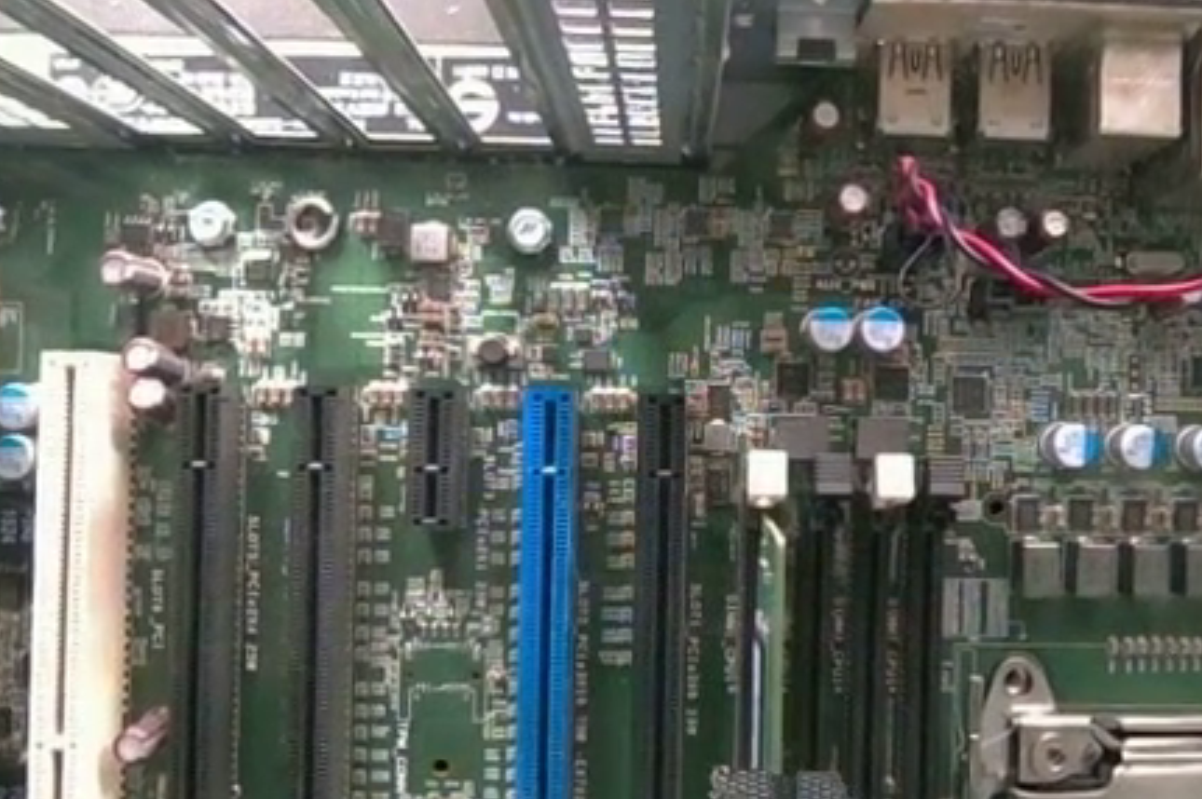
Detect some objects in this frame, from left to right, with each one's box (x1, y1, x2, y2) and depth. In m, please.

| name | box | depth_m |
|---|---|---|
| silver cylindrical capacitor | [120, 335, 190, 383] | 0.193 |
| black expansion slot | [405, 380, 472, 528] | 0.197 |
| silver cylindrical capacitor | [1037, 422, 1101, 472] | 0.204 |
| silver cylindrical capacitor | [1104, 422, 1163, 472] | 0.204 |

